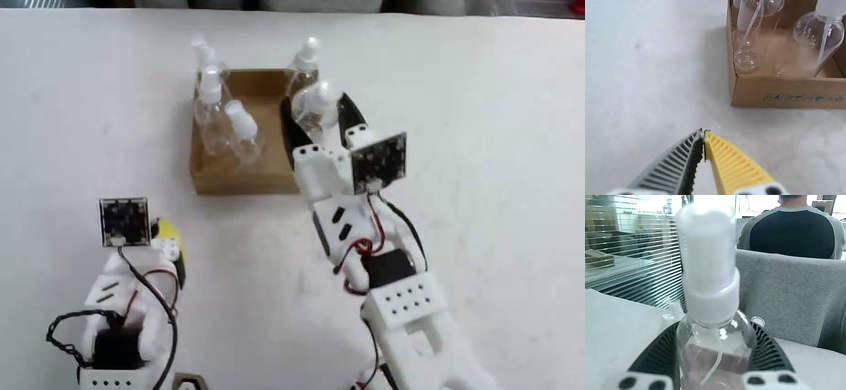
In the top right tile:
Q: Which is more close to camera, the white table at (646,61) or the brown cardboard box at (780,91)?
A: brown cardboard box
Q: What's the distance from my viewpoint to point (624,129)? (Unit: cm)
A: 22.6
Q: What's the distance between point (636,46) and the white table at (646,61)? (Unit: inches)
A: 1.6
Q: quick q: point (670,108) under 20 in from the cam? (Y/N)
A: Y
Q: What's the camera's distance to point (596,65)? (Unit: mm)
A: 277
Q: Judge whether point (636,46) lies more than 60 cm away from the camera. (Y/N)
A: N
